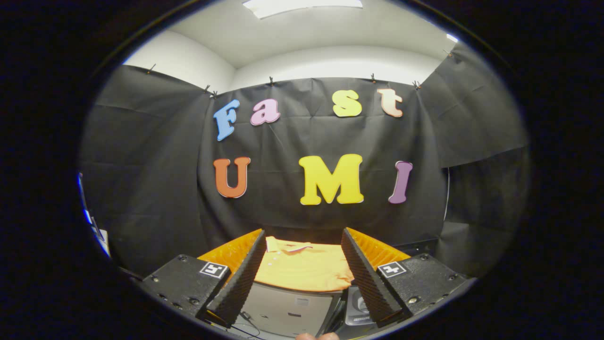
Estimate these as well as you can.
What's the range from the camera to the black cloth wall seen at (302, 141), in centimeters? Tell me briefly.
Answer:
Roughly 87.7 cm from the viewpoint.
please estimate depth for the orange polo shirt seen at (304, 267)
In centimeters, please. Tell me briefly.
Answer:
Roughly 33.4 cm from the viewpoint.
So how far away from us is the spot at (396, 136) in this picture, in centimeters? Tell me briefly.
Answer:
77.2 cm from the camera.
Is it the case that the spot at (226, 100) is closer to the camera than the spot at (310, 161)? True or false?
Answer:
False
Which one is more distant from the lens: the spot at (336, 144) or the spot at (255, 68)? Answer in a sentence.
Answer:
I'd go with the spot at (255, 68).
